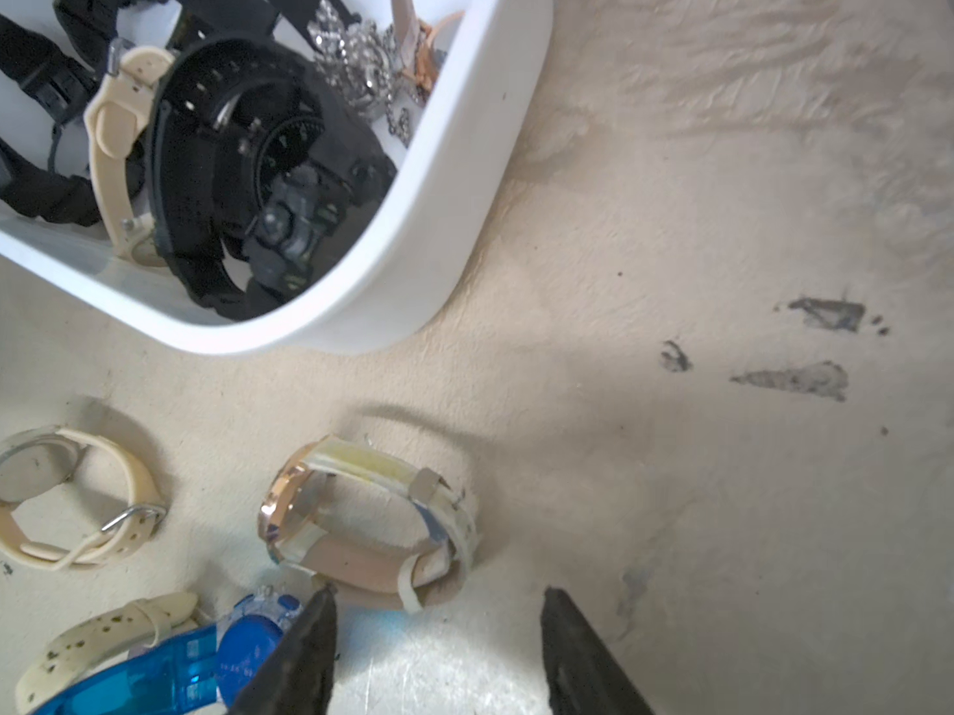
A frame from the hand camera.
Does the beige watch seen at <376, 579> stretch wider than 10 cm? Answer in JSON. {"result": false}
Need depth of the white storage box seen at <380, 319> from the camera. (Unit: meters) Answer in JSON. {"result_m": 0.117}
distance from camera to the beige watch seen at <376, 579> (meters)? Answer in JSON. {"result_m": 0.135}
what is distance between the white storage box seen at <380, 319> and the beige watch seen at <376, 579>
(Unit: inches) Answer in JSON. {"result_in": 2.9}
